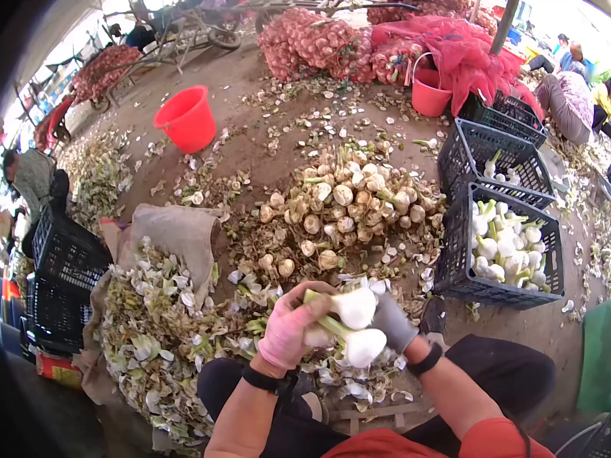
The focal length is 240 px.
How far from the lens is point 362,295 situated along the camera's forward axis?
0.879 feet

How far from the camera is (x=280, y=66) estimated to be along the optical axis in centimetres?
113.7

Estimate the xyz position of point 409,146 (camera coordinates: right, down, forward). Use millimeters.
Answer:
(458, -374, 929)

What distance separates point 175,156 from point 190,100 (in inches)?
13.38

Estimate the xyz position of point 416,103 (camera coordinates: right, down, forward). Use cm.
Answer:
(55.6, -65.9, 98.8)

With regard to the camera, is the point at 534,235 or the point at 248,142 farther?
the point at 248,142

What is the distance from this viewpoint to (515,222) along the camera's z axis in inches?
20.41

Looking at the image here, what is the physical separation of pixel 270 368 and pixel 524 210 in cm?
84.6

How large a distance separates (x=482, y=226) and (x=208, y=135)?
117.1 cm

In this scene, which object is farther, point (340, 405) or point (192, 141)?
point (192, 141)

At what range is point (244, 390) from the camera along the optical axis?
0.25m

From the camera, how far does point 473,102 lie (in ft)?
2.68

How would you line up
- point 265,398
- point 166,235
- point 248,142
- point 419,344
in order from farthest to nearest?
point 248,142 → point 166,235 → point 419,344 → point 265,398

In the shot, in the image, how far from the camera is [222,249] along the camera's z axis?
0.83 metres

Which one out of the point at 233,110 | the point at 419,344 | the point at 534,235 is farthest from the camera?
the point at 233,110

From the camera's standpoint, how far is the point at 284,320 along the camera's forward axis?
26.8 centimetres

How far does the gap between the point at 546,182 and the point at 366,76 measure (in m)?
1.10

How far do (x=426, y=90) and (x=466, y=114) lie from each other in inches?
10.45

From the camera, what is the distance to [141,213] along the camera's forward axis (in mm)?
906

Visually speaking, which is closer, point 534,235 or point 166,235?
point 534,235

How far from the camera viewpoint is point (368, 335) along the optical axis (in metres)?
0.25

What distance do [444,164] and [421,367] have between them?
83.3 cm

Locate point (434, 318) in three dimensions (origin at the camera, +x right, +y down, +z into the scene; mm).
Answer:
(367, 266, 575)
